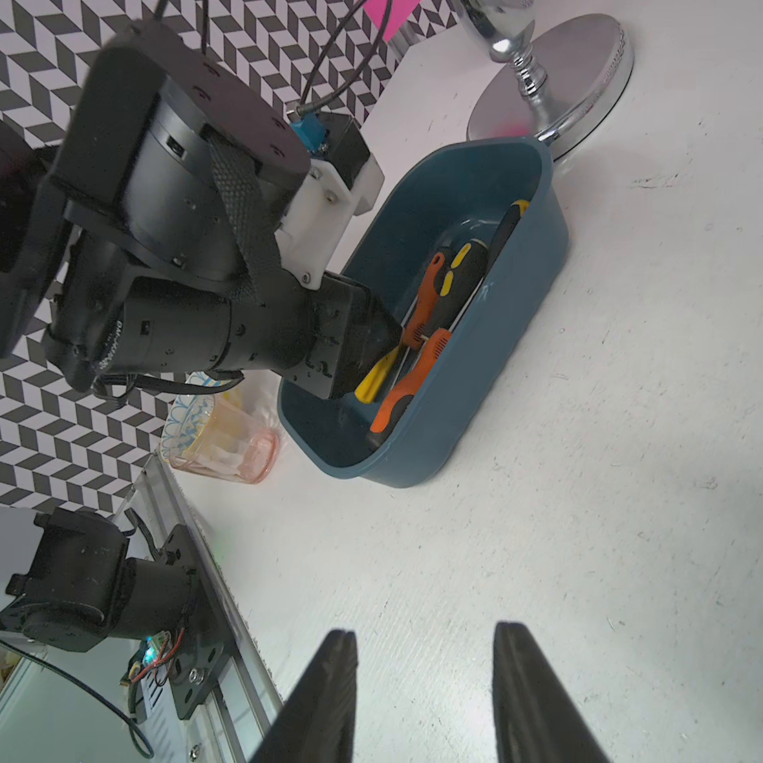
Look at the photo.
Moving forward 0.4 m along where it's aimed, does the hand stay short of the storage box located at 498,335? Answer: no
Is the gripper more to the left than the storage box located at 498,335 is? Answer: yes
